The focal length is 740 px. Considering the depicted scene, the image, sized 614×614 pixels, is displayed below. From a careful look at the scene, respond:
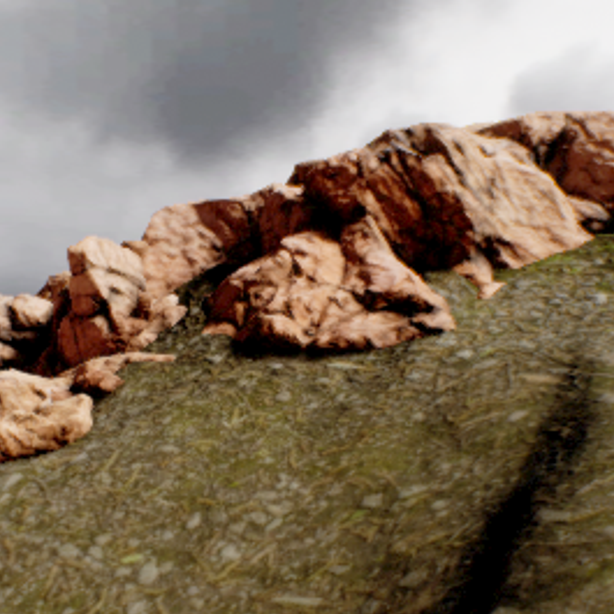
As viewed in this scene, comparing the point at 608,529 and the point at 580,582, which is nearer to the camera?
the point at 580,582

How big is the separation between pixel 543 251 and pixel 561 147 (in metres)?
10.8

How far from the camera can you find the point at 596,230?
54492 millimetres

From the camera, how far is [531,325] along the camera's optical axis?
40.8 m

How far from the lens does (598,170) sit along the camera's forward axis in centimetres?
5682

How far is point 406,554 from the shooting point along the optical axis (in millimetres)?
22533

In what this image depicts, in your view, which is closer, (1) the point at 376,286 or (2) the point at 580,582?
(2) the point at 580,582

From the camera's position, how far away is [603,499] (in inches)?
745

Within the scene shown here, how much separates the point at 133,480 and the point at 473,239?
2863 cm

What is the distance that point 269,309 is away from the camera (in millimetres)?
44285

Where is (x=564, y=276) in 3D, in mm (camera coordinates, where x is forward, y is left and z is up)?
(47567, -15260, 1533)

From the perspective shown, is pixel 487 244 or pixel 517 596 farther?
pixel 487 244

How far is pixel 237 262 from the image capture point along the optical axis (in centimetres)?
5647

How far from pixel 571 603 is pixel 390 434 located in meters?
18.2

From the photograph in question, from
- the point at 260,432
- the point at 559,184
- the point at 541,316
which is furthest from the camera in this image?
the point at 559,184

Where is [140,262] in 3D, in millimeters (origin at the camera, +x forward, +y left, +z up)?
(55729, 12887, 3157)

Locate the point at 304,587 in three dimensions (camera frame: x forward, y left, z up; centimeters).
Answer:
(2299, 15, -899)

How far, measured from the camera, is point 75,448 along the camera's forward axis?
35.8 m

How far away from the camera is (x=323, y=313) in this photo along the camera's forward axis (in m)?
44.6

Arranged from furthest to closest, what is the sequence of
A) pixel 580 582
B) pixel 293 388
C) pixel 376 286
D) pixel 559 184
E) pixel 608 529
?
pixel 559 184 > pixel 376 286 > pixel 293 388 > pixel 608 529 > pixel 580 582

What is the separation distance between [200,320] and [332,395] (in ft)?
47.2

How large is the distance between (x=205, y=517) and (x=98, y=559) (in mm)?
4448

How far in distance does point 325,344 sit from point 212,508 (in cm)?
1506
